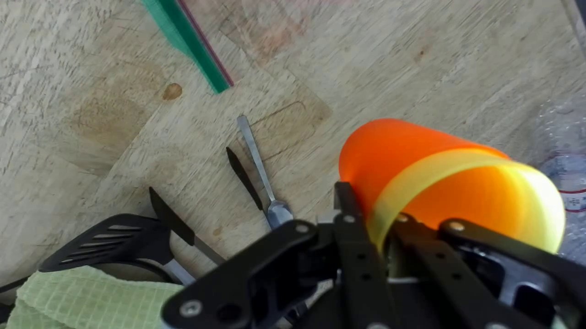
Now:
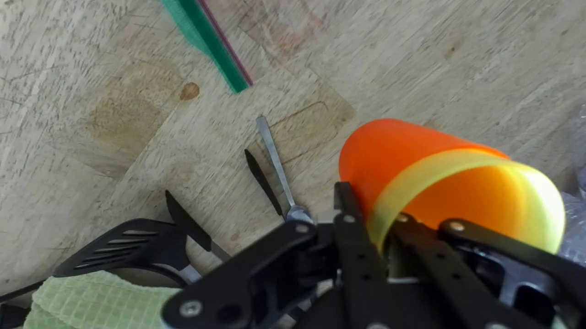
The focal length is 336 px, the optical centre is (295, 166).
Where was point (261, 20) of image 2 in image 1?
[241, 24]
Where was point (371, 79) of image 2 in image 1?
[345, 80]
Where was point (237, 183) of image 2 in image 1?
[219, 179]
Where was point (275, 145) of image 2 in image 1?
[256, 142]
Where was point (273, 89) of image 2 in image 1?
[253, 90]
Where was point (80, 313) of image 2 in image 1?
[65, 308]
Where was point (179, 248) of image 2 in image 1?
[163, 243]
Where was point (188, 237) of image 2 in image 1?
[172, 232]
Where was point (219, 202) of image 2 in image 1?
[201, 198]
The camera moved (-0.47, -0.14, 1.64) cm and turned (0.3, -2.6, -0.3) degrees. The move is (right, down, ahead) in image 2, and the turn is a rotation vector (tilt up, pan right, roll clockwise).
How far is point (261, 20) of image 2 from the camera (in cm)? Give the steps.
In image 1: (241, 24)
Lens distortion: small
With the camera's turn undone = (241, 24) rotated by (-0.3, 2.6, 0.3) degrees = (257, 27)
Shift in y = 27 - 20 = 7 px, too small to triangulate
Estimated depth ≈ 26.1 cm
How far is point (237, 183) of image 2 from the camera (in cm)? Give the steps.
In image 1: (219, 179)
Lens distortion: small
With the camera's turn undone = (219, 179) rotated by (-0.3, 2.6, 0.3) degrees = (235, 180)
Shift in y = 180 - 183 = -3 px, too small to triangulate
Estimated depth ≈ 32.9 cm
